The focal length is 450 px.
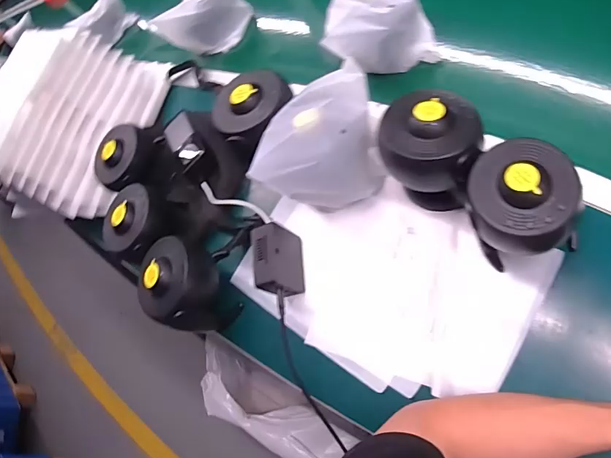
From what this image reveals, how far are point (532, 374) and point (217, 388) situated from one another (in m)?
0.871

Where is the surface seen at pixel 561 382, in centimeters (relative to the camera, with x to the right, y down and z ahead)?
(26.3, 15.9, 39.2)

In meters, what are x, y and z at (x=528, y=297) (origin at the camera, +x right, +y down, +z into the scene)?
(0.238, 0.071, 0.437)

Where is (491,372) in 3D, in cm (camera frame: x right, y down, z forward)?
(19.5, 15.2, 43.1)

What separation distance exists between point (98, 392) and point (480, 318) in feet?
5.937

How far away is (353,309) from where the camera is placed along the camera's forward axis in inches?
20.89

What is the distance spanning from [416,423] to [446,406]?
0.034m

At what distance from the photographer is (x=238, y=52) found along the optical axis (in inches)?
35.20

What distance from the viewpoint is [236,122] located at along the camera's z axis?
1.909ft

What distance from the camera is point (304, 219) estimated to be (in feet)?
1.999

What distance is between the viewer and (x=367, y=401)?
0.489m

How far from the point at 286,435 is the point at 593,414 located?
80.7 centimetres

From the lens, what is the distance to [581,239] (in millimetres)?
424

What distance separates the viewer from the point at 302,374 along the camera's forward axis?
1.757 ft

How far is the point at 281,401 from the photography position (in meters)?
1.157

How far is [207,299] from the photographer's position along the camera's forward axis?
58.5 centimetres

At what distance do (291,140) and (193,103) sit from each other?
467 millimetres
